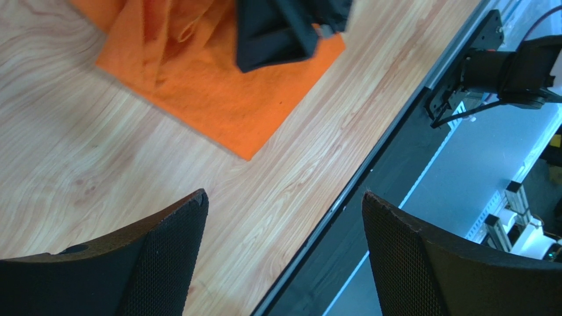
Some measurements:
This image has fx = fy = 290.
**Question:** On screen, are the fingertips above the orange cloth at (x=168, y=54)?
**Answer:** No

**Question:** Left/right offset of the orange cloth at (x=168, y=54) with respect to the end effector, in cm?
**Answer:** Left: 9.8 centimetres

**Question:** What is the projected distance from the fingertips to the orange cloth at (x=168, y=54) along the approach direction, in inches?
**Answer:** Around 5.5 inches

